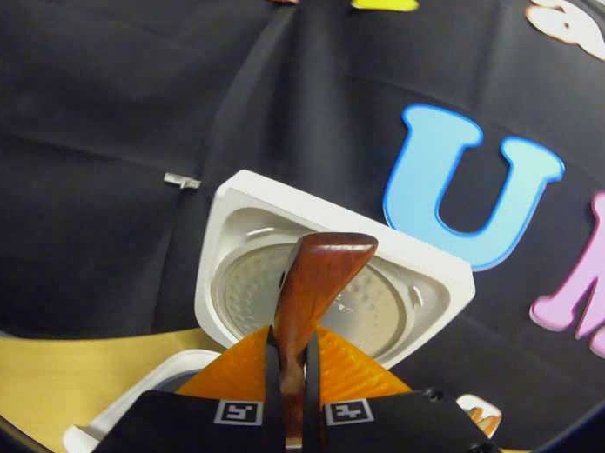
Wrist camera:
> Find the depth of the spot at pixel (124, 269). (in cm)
79.7 cm
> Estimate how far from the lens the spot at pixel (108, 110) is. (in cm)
59.5 cm
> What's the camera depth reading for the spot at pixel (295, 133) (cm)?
59.8 cm
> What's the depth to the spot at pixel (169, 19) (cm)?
55.7 cm
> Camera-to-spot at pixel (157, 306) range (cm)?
90.5 cm
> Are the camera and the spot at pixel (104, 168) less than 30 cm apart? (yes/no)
no
